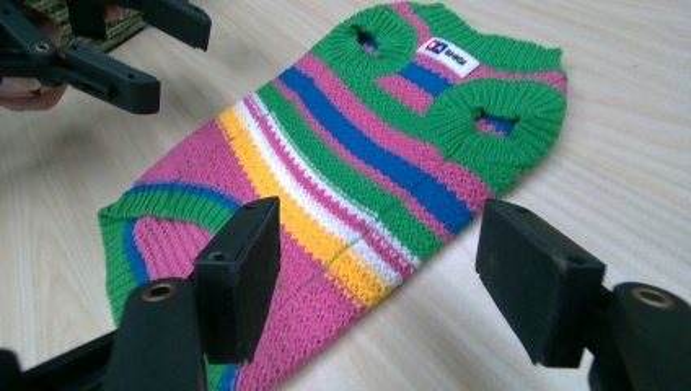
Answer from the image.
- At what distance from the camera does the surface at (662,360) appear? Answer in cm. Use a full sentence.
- Looking through the camera, the surface at (662,360) is about 5.0 cm away.
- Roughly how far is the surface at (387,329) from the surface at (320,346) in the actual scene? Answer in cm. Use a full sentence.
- The surface at (387,329) and the surface at (320,346) are 2.9 cm apart.
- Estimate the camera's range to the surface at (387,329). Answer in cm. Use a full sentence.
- Looking through the camera, the surface at (387,329) is about 15.2 cm away.
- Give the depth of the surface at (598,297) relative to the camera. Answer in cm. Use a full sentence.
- The distance between the camera and the surface at (598,297) comes out to 6.7 cm.
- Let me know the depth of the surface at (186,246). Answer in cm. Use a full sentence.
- The surface at (186,246) appears at a camera distance of 19.6 cm.
